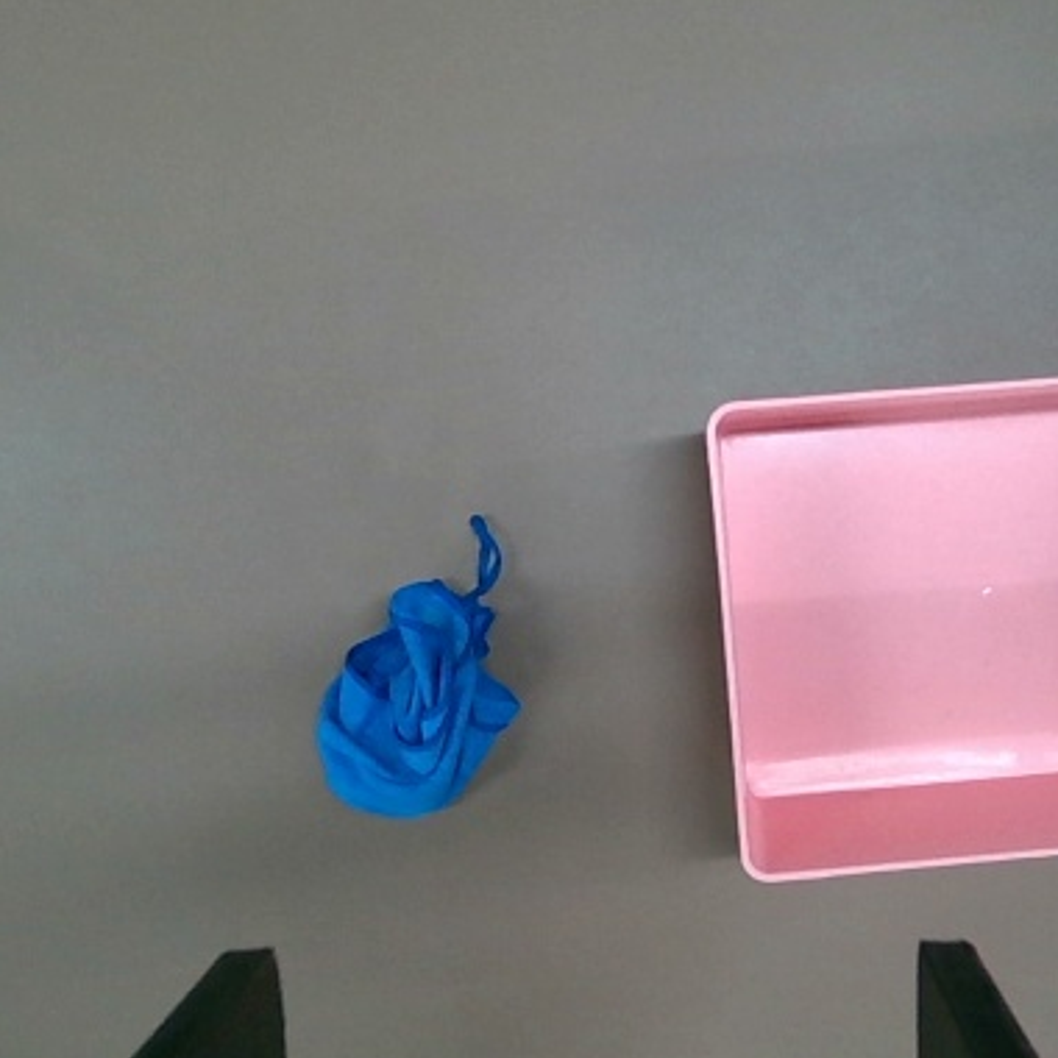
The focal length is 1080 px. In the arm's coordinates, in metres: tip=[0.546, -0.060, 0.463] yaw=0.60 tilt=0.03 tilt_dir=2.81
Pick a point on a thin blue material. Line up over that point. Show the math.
Thin blue material: pixel (416, 714)
Where the gripper would land: (658, 600)
Offset right in the image ~ -0.129 m
Offset up in the image ~ -0.054 m
Image right, in the arm's axes = (cos(yaw), sin(yaw)) = (cos(0.60), sin(0.60)) = (0.825, 0.565)
Image up, in the arm's axes = (-sin(yaw), cos(yaw)) = (-0.565, 0.825)
Move = offset right * image right + offset up * image up = -0.129 * (0.825, 0.565) + (-0.054) * (-0.565, 0.825) = (-0.076, -0.117) m
Target = tip + move = (0.546, -0.060) + (-0.076, -0.117) = (0.470, -0.177) m
Length of the move = sqrt((-0.076)**2 + (-0.117)**2) = 0.140 m
Lined up already (within 0.02 m)? 0.140 >= 0.02, so no
